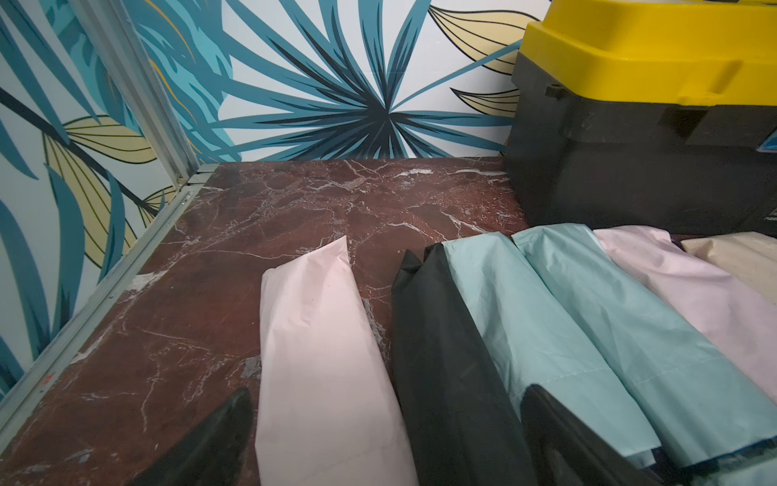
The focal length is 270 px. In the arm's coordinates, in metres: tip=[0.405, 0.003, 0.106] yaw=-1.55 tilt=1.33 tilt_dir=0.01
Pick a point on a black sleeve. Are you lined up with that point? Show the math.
Black sleeve: at (441, 337)
Where the gripper would land if it went straight down: (383, 455)
Offset right in the picture ≈ 0.033 m
Offset up in the picture ≈ 0.048 m
Picture right, in the arm's axes = (cos(yaw), sin(yaw)) = (cos(-1.55), sin(-1.55)) = (0.021, -1.000)
Picture up, in the arm's axes = (-sin(yaw), cos(yaw)) = (1.000, 0.021)
Move = offset right × picture right + offset up × picture up = 0.033 × (0.021, -1.000) + 0.048 × (1.000, 0.021) = (0.049, -0.032) m
Target = tip + move = (0.405, 0.003) + (0.049, -0.032) = (0.454, -0.029) m
Distance to move = √(0.049² + (-0.032)²) = 0.059 m
Lined up (within 0.02 m)? 0.059 ≥ 0.02, so no
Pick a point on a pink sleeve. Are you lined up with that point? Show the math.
Pink sleeve: at (320, 337)
Where the gripper would land if it went straight down: (383, 455)
Offset right in the picture ≈ -0.044 m
Offset up in the picture ≈ 0.063 m
Picture right, in the arm's axes = (cos(yaw), sin(yaw)) = (cos(-1.55), sin(-1.55)) = (0.021, -1.000)
Picture up, in the arm's axes = (-sin(yaw), cos(yaw)) = (1.000, 0.021)
Move = offset right × picture right + offset up × picture up = -0.044 × (0.021, -1.000) + 0.063 × (1.000, 0.021) = (0.062, 0.045) m
Target = tip + move = (0.405, 0.003) + (0.062, 0.045) = (0.467, 0.048) m
Distance to move = √(0.062² + 0.045²) = 0.077 m
Lined up (within 0.02 m)? 0.077 ≥ 0.02, so no
